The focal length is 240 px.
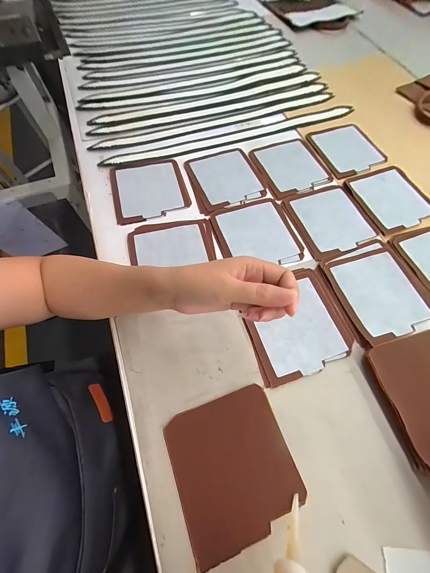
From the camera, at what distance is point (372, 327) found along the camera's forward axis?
327 mm

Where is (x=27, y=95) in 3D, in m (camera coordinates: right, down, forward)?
(-0.423, -0.432, 0.537)

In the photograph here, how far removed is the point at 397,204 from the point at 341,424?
37.7 cm

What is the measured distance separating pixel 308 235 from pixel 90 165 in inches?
16.39

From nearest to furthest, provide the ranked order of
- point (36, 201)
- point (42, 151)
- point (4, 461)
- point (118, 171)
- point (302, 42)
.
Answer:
point (4, 461) → point (118, 171) → point (36, 201) → point (302, 42) → point (42, 151)

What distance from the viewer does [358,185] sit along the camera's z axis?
1.434ft

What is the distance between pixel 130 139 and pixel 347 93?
1.610 feet

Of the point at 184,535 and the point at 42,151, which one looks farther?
the point at 42,151

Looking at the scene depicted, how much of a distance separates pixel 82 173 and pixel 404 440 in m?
0.626

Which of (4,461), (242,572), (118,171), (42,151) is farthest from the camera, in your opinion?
(42,151)

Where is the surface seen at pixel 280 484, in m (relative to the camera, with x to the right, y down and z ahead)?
(0.070, 0.214, 0.257)

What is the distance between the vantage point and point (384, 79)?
0.535 metres

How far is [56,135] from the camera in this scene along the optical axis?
62.3 centimetres

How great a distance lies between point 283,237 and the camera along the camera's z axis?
15.60 inches

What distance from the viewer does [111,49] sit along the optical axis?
0.548 meters

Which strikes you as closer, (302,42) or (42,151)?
(302,42)

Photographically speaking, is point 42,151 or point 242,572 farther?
point 42,151

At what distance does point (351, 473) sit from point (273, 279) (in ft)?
0.784

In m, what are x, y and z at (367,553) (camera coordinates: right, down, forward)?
(0.153, 0.268, 0.239)

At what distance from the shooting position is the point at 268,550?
9.25 inches

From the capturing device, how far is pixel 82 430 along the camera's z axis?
1.076 ft

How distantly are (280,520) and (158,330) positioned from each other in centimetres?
24.6

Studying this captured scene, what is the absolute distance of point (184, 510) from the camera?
0.249m
